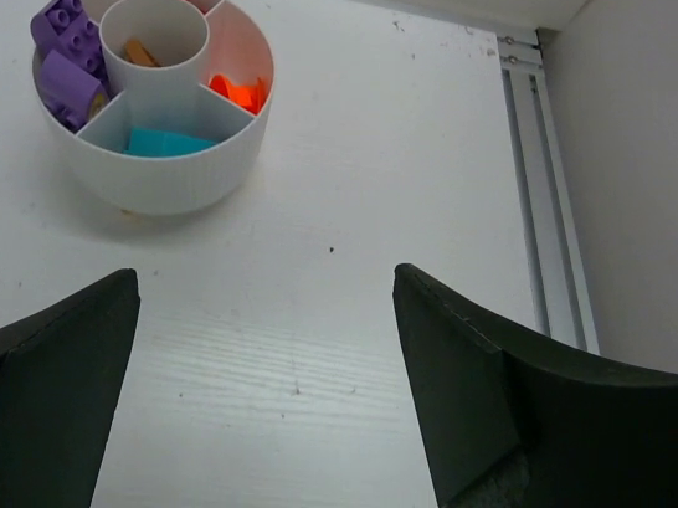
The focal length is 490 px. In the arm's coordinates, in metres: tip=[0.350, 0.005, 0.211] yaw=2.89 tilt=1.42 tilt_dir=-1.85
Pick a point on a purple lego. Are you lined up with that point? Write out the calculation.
Purple lego: pixel (75, 97)
Going straight down, the gripper lands at: (231, 396)
Offset right in the picture: about -0.097 m
Offset up in the picture: about 0.130 m
Picture right, in the arm's axes = (cos(yaw), sin(yaw)) = (cos(2.89), sin(2.89)) = (-0.969, 0.249)
Picture up, in the arm's axes = (-sin(yaw), cos(yaw)) = (-0.249, -0.969)
Move = offset right * picture right + offset up * picture up = -0.097 * (-0.969, 0.249) + 0.130 * (-0.249, -0.969) = (0.062, -0.150) m
New position = tip + move = (0.350, 0.005) + (0.062, -0.150) = (0.412, -0.145) m
Length of the move = sqrt(0.062^2 + (-0.150)^2) = 0.162 m
Lined up (within 0.02 m)? 0.162 >= 0.02, so no
